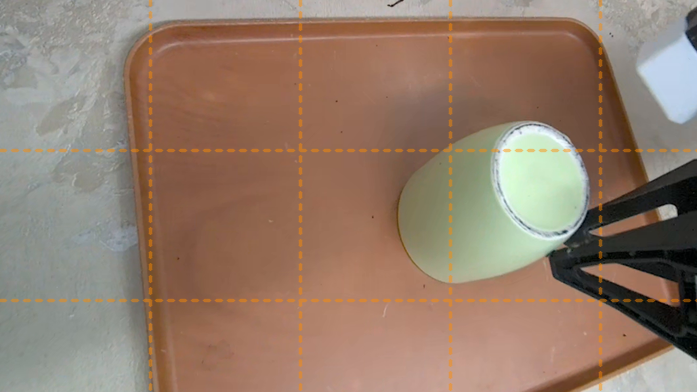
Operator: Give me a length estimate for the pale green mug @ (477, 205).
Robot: ~0.119 m
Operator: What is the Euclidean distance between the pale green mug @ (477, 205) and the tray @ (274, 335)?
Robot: ~0.137 m
